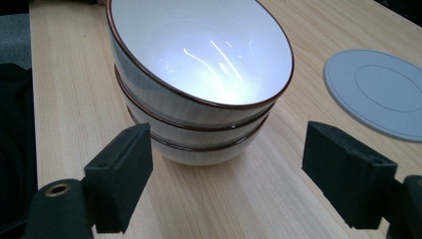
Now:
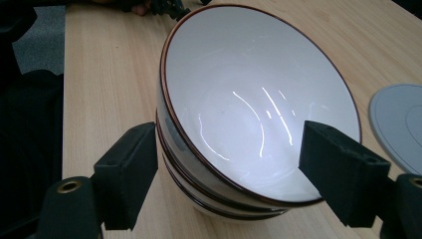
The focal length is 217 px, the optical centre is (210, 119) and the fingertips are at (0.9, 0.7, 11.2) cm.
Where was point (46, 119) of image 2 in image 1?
[16, 109]
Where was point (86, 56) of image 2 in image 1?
[53, 45]
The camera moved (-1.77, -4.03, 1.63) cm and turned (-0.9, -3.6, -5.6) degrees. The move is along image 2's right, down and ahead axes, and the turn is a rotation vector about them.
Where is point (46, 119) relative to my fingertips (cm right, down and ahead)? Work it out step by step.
Match in image 1: (16, 109)
Lens distortion: small
With the camera's turn undone = (16, 109) rotated by (0.9, 3.6, 5.6) degrees = (41, 89)
Shift in y = 89 - 119 = -30 px
Pixels from centre = 89 - 119 = -30 px
Depth = (focal length · move down - pixels from centre · move ahead) / shift = (217 · (-4.03) - (-30) · 1.63) / (-30) = (-874.51 - (-48.9)) / (-30) = -825.61 / (-30) = 27.5 cm
Right of the camera ≈ -21.1 cm
Down from the camera ≈ 0.0 cm
Offset = (right, down, depth) - fingertips = (-21.1, 0.0, 27.5) - (0.9, 0.7, 11.2) = (-22.0, -0.7, 16.3) cm
Is that point where the fingertips would close? no
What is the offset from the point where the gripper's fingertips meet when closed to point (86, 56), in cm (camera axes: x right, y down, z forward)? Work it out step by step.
Match in image 1: (53, 45)
Lens distortion: small
With the camera's turn undone = (53, 45) rotated by (0.9, 3.6, 5.6) degrees = (80, 30)
Shift in y = 30 - 56 = -26 px
Pixels from centre = 30 - 119 = -89 px
Depth = (focal length · move down - pixels from centre · move ahead) / shift = (217 · (-4.03) - (-89) · 1.63) / (-26) = (-874.51 - (-145.07)) / (-26) = -729.44 / (-26) = 28.1 cm
Right of the camera ≈ -16.3 cm
Down from the camera ≈ -8.2 cm
Offset = (right, down, depth) - fingertips = (-16.3, -8.2, 28.1) - (0.9, 0.7, 11.2) = (-17.2, -8.9, 16.9) cm
Is that point where the fingertips would close? no
